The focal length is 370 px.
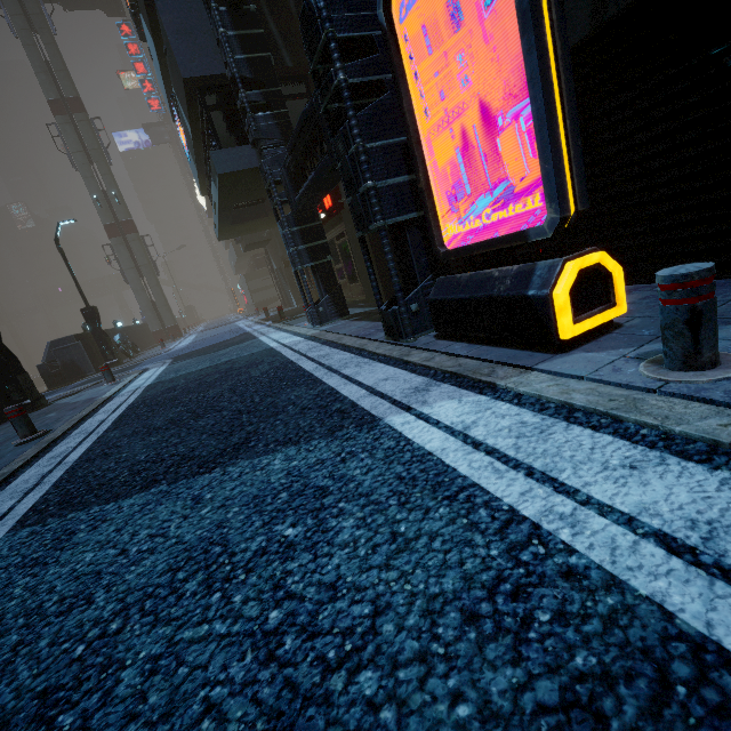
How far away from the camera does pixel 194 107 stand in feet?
30.5

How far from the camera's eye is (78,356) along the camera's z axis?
663 inches

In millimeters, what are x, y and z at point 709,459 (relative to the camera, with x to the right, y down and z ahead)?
(1384, 379, 1469)

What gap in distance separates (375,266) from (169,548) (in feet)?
29.0

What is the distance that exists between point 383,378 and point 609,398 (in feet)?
6.55

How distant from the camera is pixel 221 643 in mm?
1282

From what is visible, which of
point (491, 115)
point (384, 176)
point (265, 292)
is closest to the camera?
point (384, 176)

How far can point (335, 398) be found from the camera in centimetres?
350

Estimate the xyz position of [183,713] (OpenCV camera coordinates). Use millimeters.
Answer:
(-544, 1038, 1091)

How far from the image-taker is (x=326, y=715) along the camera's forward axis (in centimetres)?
98

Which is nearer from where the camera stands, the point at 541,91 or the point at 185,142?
the point at 541,91

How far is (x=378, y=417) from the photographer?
276 centimetres

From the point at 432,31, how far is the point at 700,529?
666 centimetres

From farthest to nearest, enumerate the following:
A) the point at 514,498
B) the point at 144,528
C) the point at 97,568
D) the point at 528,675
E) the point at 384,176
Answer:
the point at 384,176 > the point at 144,528 > the point at 97,568 > the point at 514,498 > the point at 528,675

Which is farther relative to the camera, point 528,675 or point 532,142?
point 532,142

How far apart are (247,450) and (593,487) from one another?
2.34 meters

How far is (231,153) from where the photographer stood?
8562 mm

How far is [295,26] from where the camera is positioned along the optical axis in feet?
28.6

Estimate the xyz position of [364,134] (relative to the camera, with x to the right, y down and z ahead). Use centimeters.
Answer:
(-1, -258, 407)

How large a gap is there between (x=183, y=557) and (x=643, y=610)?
1.87 metres

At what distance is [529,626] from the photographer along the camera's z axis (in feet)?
3.42

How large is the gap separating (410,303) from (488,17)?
11.6ft

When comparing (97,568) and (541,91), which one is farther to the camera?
(541,91)
